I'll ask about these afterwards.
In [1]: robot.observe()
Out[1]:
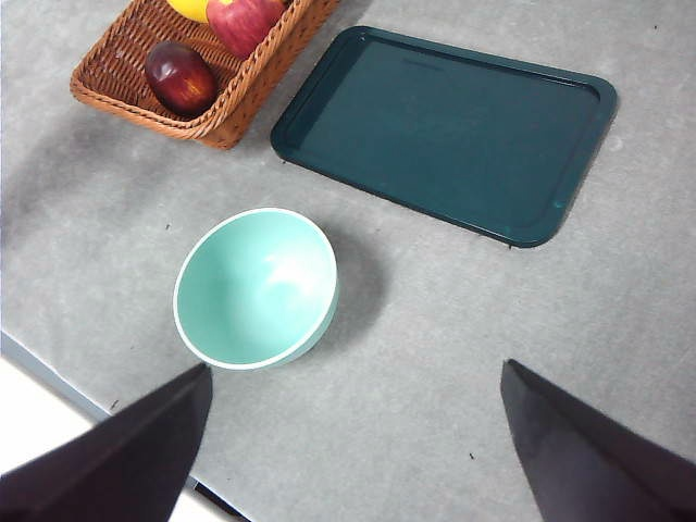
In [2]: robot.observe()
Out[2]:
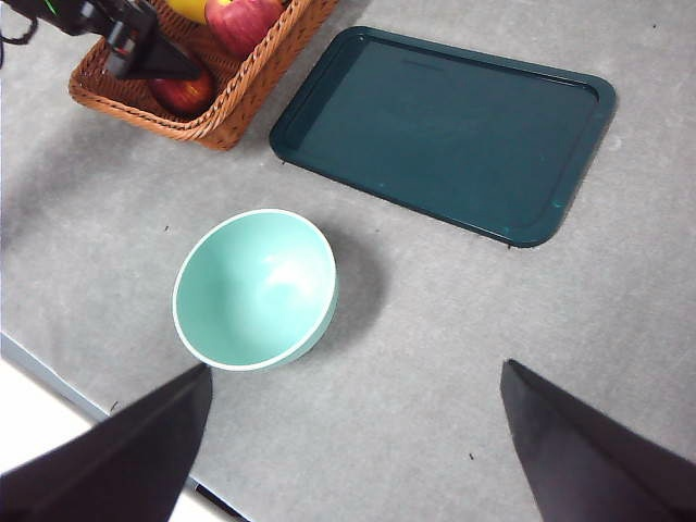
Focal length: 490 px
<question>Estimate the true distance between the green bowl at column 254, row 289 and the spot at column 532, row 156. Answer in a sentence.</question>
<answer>The 3D distance between the green bowl at column 254, row 289 and the spot at column 532, row 156 comes to 246 millimeters.</answer>
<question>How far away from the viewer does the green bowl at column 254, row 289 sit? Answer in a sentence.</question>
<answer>The camera is separated from the green bowl at column 254, row 289 by 399 millimeters.</answer>
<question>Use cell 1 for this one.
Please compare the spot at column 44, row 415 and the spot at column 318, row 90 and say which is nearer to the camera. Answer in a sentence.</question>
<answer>Between the spot at column 44, row 415 and the spot at column 318, row 90, the one more in the foreground is the spot at column 44, row 415.</answer>
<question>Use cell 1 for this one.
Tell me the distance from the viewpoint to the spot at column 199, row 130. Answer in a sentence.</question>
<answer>Seen from the camera, the spot at column 199, row 130 lies at a depth of 408 millimeters.</answer>
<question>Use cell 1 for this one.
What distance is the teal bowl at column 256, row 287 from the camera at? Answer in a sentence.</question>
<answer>The camera sees the teal bowl at column 256, row 287 at a depth of 400 millimeters.</answer>
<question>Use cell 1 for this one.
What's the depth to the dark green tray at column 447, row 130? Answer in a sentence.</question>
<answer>The dark green tray at column 447, row 130 lies at roughly 418 millimeters from the camera.</answer>
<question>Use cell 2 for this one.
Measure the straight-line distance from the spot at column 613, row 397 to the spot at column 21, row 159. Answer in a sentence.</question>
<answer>The spot at column 613, row 397 and the spot at column 21, row 159 are 609 millimeters apart.</answer>
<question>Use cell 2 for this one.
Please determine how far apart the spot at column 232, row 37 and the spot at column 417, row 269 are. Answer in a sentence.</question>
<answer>A straight line from the spot at column 232, row 37 to the spot at column 417, row 269 would be 277 millimeters long.</answer>
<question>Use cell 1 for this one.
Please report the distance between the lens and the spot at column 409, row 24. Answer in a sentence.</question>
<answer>Along the camera's viewing axis, the spot at column 409, row 24 is 485 millimeters out.</answer>
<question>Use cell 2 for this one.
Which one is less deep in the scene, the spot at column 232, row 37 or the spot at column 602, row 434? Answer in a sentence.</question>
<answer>Of the spot at column 232, row 37 and the spot at column 602, row 434, the lower depth value goes to the spot at column 602, row 434.</answer>
